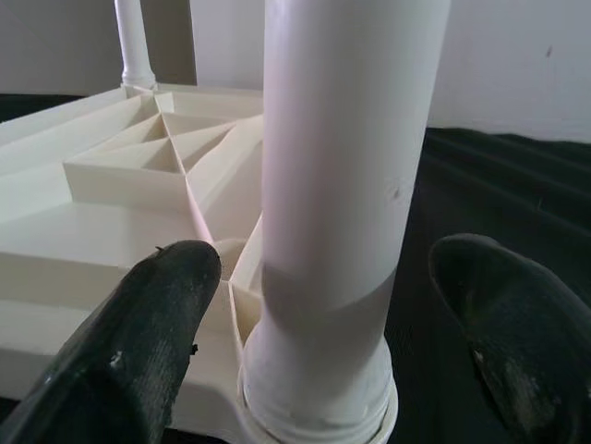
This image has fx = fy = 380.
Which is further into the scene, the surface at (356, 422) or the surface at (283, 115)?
the surface at (356, 422)
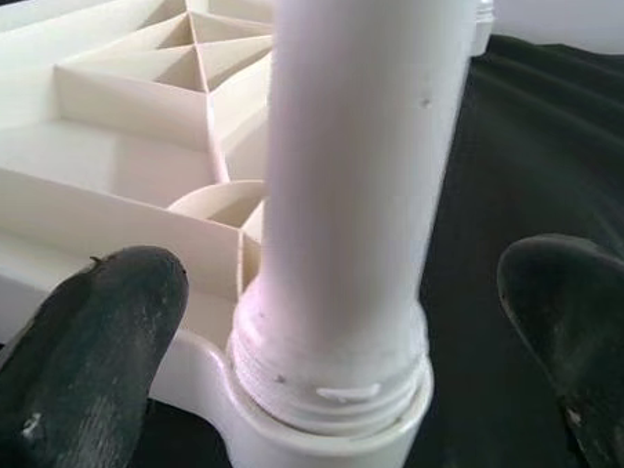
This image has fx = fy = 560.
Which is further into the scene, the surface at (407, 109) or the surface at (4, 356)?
the surface at (407, 109)
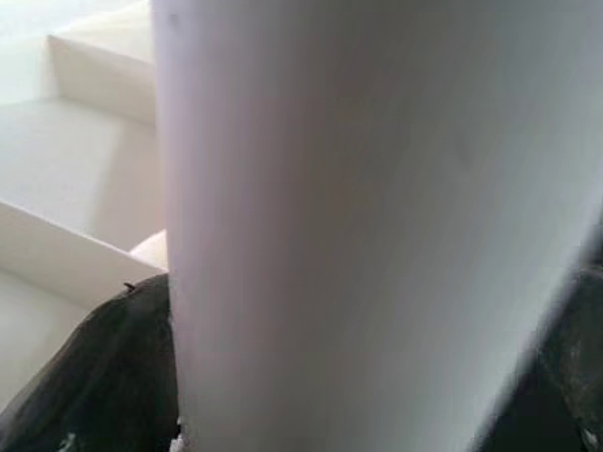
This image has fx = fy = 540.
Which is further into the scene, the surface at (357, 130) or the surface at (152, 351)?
the surface at (152, 351)
